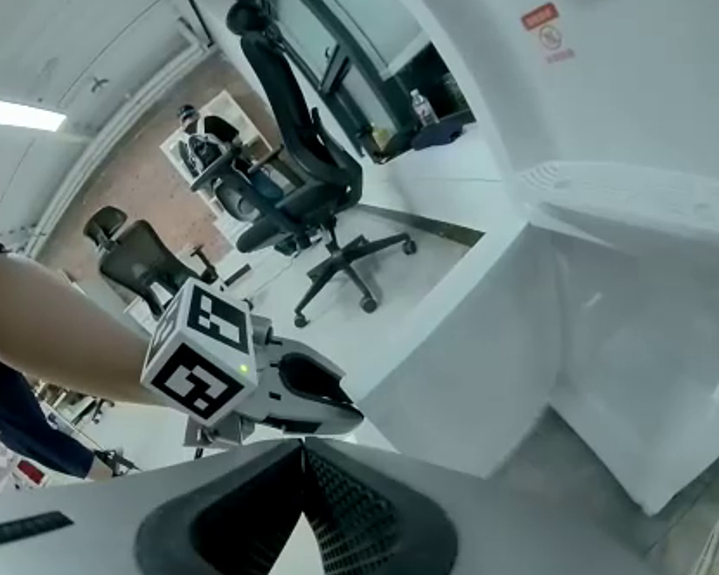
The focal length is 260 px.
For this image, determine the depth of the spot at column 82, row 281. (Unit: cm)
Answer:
Roughly 232.5 centimetres from the viewpoint.
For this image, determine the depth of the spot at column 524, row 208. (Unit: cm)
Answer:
Roughly 26.7 centimetres from the viewpoint.
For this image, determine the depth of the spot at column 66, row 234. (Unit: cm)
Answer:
Roughly 229.1 centimetres from the viewpoint.
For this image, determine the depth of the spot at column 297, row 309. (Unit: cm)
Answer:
Roughly 119.2 centimetres from the viewpoint.
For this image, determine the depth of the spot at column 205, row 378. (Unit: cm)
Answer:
Roughly 14.4 centimetres from the viewpoint.
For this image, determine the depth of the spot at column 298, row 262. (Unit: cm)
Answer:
Roughly 207.9 centimetres from the viewpoint.
